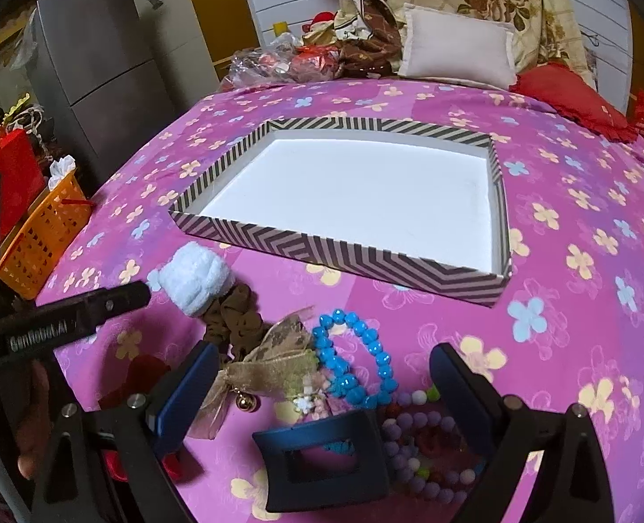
Of the brown scrunchie at pixel (232,315) and the surface at (169,67), which has the smaller depth? Answer in JSON.
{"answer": "brown scrunchie at pixel (232,315)"}
I need to know if the white fluffy scrunchie at pixel (197,282) is closer than 10 cm to the camera. Answer in JSON.
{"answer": false}
Which of the gauzy bow clip at pixel (272,364) or the striped tray at pixel (334,249) is the shorter distance from the camera? Answer in JSON.
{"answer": "gauzy bow clip"}
ok so the surface at (274,266) and the surface at (465,458), which one is further away from the camera in this shot
Answer in JSON.
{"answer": "surface at (274,266)"}
Looking at this photo, what's the depth of the surface at (239,78) (centimetres)? Roughly is fine. Answer in JSON.
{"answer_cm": 75}
How long would a straight line from the brown scrunchie at pixel (232,315) to the gauzy bow clip at pixel (272,364) be (centimetres)? Roughly is fine. Answer in JSON.
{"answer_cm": 6}
Need depth of the surface at (305,211) from the camera. Report lengths in centimetres. Roughly is fine. Answer in JSON.
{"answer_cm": 27}
How much is the distance from the white fluffy scrunchie at pixel (197,282) to the striped tray at pixel (334,249) (centimetres)? Roughly is fine. Answer in JSON.
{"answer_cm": 10}
